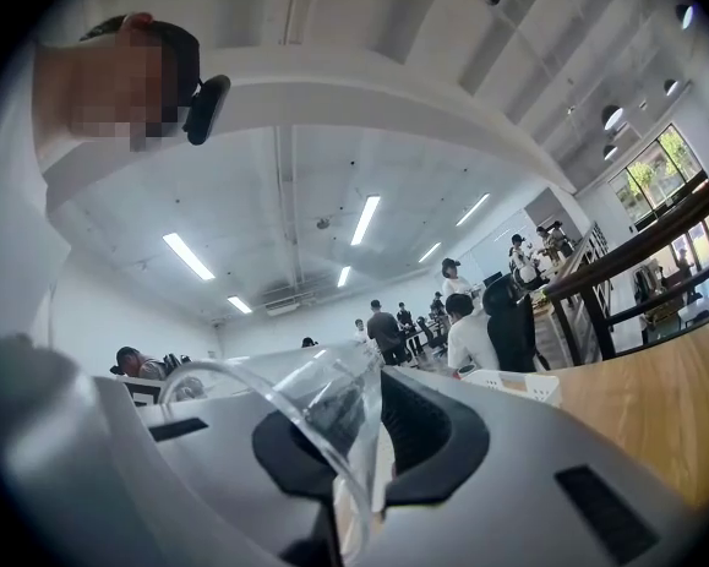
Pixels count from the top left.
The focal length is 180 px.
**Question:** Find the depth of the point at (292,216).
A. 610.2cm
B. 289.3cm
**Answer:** B

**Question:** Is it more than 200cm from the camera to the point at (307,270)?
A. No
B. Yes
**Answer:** B

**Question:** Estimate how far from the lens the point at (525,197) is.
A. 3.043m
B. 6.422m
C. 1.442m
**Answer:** A

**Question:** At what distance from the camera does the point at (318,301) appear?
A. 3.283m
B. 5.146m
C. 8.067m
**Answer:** B

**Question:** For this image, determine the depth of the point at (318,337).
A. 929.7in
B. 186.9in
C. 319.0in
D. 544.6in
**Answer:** B

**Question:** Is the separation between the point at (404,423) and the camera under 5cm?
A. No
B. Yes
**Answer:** A

